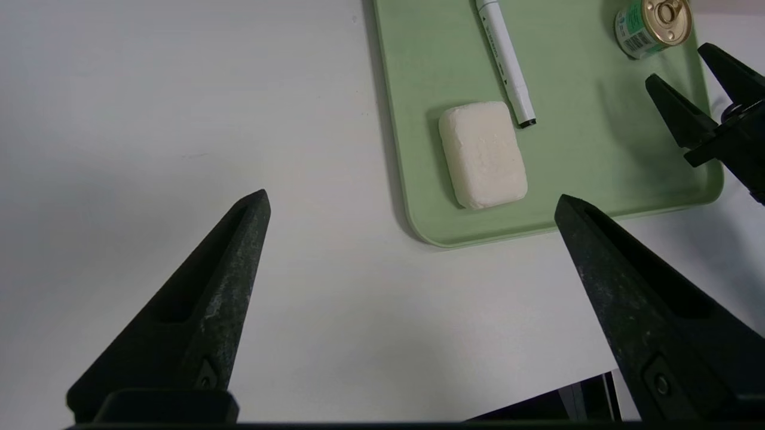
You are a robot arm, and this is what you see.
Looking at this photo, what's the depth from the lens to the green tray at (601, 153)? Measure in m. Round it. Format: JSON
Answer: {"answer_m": 0.38}
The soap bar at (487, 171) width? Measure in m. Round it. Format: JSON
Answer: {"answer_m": 0.06}
